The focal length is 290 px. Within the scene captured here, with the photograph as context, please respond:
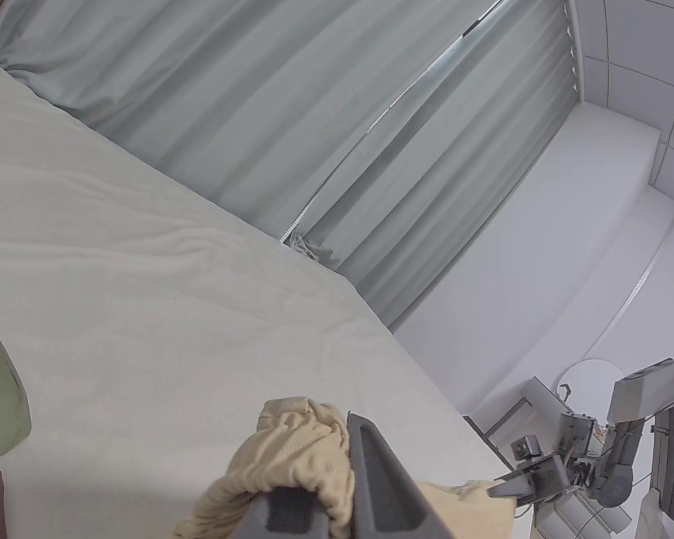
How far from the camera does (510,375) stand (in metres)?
2.119

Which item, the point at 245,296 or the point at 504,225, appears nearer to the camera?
the point at 245,296

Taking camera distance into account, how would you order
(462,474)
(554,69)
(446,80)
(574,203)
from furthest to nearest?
(574,203)
(554,69)
(446,80)
(462,474)

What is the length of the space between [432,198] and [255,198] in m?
1.056

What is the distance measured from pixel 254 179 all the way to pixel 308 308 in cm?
61.5

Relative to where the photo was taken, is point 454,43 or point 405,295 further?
point 405,295

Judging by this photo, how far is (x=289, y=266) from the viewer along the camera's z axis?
1.114 meters

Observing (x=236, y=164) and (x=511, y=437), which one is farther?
(x=511, y=437)

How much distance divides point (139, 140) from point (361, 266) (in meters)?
1.357

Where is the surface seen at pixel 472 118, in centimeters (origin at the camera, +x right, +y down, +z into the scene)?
(77.3, -85.8, 145.7)

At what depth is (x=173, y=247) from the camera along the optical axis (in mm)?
580

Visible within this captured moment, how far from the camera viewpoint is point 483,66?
4.151 ft

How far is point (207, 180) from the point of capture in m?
1.064

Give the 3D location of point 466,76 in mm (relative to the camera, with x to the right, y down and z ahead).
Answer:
(670, -993, 1262)

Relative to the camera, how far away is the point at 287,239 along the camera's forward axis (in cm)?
143.5

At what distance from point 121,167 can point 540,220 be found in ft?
8.408

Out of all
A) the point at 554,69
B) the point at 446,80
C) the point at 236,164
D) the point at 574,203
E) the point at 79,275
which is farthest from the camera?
the point at 574,203

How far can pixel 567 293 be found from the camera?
187.1 centimetres

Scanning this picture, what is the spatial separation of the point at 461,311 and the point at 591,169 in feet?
5.334

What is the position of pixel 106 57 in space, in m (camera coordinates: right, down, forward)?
(-0.714, -0.661, 0.628)

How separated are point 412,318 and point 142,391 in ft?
7.162

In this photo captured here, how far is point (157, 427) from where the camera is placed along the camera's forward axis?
0.840 ft

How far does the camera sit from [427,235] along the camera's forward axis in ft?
6.117
